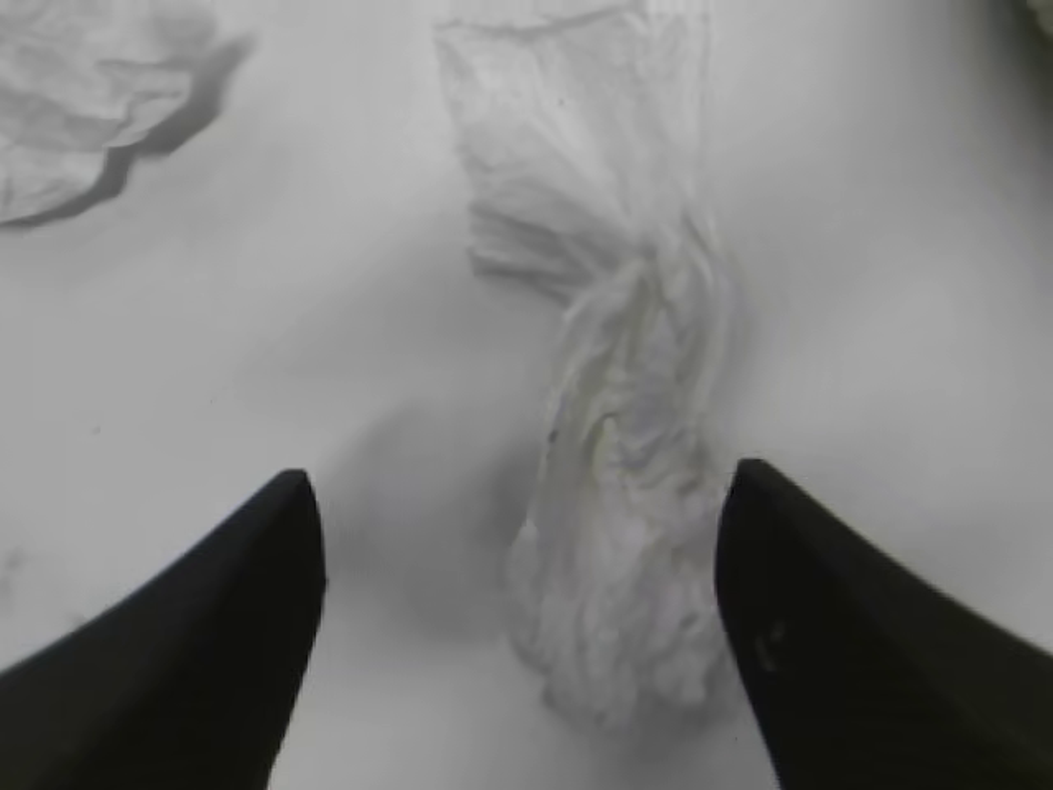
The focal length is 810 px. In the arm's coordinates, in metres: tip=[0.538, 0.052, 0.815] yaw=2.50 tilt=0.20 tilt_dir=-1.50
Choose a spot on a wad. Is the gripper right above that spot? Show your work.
Wad: pixel (617, 478)
Where the gripper would land: (537, 469)
Error right in the image ≈ 0.015 m
Error up in the image ≈ -0.003 m
Image right, in the arm's axes = (cos(yaw), sin(yaw)) = (cos(2.50), sin(2.50)) = (-0.801, 0.598)
Image up, in the arm's axes = (-sin(yaw), cos(yaw)) = (-0.598, -0.801)
Move = error right × image right + error up × image up = 0.015 × (-0.801, 0.598) + (-0.003) × (-0.598, -0.801) = (-0.010, 0.011) m
Goal = tip + move = (0.538, 0.052) + (-0.010, 0.011) = (0.528, 0.063) m
Distance to move = √((-0.010)² + 0.011²) = 0.015 m
Lined up (within 0.02 m)? 0.015 < 0.02, so yes
